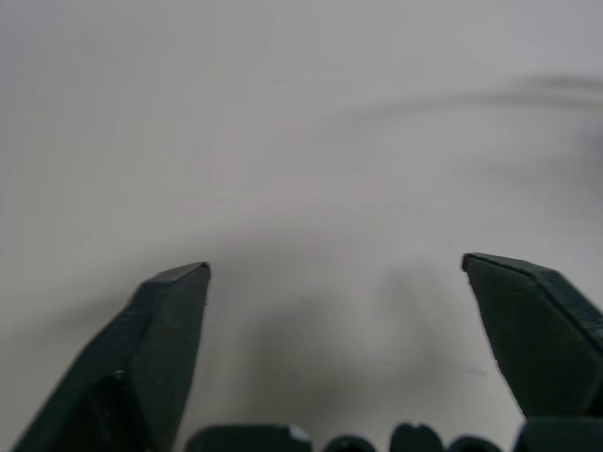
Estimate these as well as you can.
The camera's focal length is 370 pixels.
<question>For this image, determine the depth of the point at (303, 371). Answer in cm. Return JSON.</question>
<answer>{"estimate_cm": 10.7}</answer>
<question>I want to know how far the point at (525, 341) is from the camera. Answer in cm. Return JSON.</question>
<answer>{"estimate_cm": 7.5}</answer>
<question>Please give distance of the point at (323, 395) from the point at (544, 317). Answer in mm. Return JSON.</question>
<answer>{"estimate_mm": 59}</answer>
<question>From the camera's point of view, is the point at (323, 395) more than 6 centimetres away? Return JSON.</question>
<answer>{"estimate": true}</answer>
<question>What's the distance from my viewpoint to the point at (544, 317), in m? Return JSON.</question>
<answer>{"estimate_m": 0.069}</answer>
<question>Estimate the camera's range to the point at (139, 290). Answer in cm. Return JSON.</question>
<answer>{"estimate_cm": 7.5}</answer>
